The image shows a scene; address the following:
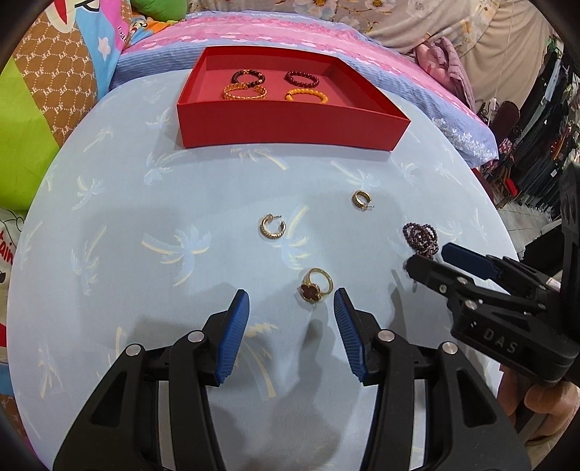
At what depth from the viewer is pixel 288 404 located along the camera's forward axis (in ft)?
0.337

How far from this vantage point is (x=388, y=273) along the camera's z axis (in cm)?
15.9

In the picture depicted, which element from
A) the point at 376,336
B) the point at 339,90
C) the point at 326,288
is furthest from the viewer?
the point at 339,90

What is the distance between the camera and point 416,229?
184mm

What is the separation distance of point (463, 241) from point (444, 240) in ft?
0.121

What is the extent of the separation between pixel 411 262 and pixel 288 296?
89 mm

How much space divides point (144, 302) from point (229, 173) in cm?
12.0

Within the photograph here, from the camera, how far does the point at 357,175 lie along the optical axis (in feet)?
0.676

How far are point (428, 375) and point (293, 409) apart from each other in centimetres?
8.1

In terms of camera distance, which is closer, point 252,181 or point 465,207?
point 252,181

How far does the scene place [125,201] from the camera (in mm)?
145

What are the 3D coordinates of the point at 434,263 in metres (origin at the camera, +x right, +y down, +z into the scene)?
(0.095, 0.019, 0.124)

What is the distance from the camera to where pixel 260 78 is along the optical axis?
0.936 feet

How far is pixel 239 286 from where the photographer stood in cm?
13.4

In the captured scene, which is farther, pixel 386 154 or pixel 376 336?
pixel 386 154

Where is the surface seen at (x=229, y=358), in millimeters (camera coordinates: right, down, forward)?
(-24, 50, 78)

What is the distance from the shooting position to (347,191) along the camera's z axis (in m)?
0.192
